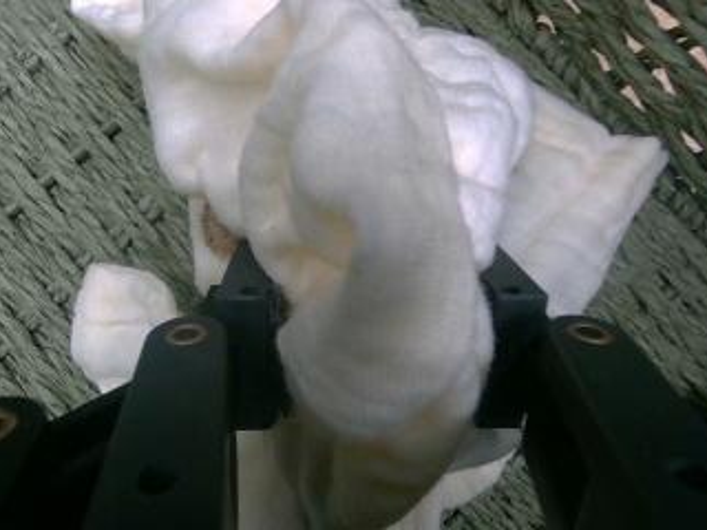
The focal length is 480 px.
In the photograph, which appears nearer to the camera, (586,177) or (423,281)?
(423,281)

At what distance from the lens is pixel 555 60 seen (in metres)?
0.132

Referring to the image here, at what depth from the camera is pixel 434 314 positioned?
66mm

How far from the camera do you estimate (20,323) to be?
11.5 centimetres

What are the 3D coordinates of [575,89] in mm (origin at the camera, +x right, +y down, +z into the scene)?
(60, -47, 133)

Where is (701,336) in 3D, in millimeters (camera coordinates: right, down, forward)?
(95, 20, 136)

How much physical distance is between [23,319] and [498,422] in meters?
0.113

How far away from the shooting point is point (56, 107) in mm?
116

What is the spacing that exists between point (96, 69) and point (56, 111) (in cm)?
1.5

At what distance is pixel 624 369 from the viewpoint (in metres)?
0.068

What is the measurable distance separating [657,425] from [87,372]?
105 millimetres

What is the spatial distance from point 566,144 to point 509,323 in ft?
0.202

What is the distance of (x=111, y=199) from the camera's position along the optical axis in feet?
0.387

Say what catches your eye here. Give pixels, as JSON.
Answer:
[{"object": "white cloth", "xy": [374, 166]}]

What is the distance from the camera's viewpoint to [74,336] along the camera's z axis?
109 mm

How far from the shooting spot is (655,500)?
4.8 centimetres

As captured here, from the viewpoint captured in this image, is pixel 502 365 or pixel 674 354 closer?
pixel 502 365

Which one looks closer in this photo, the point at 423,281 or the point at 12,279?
the point at 423,281
